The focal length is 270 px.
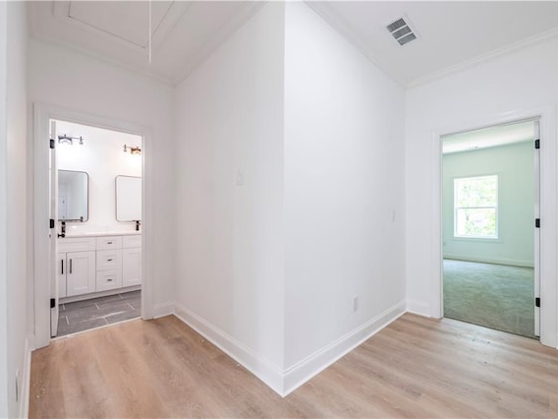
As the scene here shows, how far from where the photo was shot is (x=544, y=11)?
80.9 inches

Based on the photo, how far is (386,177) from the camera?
2890 mm

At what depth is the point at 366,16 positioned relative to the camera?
2.14 metres

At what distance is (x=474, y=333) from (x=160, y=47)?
13.6 ft

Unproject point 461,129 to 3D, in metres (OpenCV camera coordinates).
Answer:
(1.99, -0.87, 2.84)

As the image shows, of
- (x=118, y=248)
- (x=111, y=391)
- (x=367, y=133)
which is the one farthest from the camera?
(x=118, y=248)

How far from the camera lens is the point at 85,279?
12.3 feet

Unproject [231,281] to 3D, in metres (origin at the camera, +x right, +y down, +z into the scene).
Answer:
(-0.40, 0.62, 2.28)

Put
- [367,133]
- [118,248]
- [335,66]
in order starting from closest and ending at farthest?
[335,66], [367,133], [118,248]

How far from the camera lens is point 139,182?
4744 mm

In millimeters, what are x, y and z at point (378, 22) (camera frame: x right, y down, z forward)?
(840, -1571, 2204)

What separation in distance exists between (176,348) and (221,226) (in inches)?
44.5

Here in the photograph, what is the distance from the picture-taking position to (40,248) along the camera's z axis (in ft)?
7.99

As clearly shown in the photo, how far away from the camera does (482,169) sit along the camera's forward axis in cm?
643

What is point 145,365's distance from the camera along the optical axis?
6.85ft

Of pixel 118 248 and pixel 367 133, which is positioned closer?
pixel 367 133

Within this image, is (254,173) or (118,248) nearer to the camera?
(254,173)

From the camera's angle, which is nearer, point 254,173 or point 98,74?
point 254,173

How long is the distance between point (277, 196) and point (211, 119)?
1.24 m

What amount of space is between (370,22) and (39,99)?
2.98 meters

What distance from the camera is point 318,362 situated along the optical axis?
6.54 feet

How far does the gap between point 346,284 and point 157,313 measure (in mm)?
2173

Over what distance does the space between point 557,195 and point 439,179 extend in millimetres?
971
